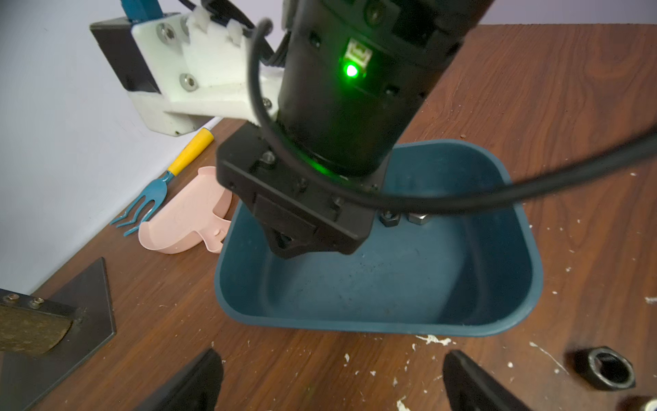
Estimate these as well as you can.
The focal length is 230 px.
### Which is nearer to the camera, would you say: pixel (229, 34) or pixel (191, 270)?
pixel (229, 34)

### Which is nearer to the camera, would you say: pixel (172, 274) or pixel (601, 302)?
pixel (601, 302)

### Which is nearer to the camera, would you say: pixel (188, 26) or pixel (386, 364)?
pixel (188, 26)

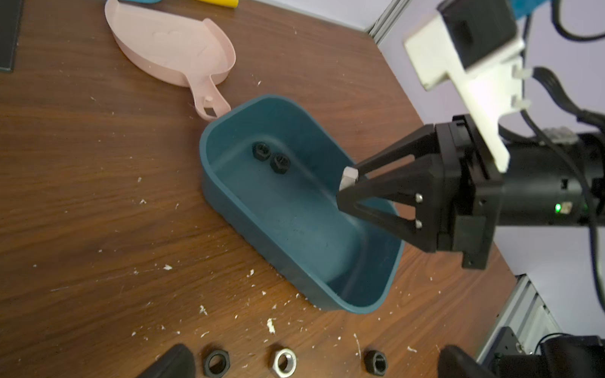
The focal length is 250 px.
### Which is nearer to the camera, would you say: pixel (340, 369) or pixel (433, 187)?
pixel (433, 187)

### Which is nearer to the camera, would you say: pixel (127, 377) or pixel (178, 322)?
pixel (127, 377)

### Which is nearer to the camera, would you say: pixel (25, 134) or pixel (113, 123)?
pixel (25, 134)

